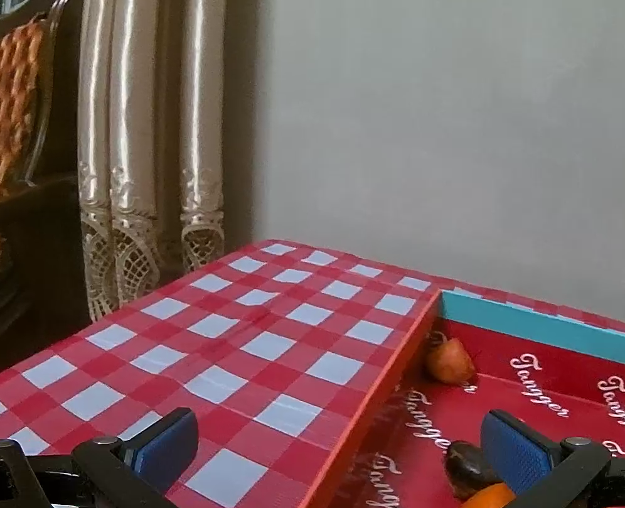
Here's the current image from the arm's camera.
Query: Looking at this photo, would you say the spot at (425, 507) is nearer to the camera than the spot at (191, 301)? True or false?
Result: true
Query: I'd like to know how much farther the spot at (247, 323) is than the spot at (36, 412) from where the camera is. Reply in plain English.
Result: 0.128 metres.
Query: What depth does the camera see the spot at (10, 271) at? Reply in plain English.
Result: 0.629 metres, roughly.
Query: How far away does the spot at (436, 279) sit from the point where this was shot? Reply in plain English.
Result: The depth is 0.496 metres.
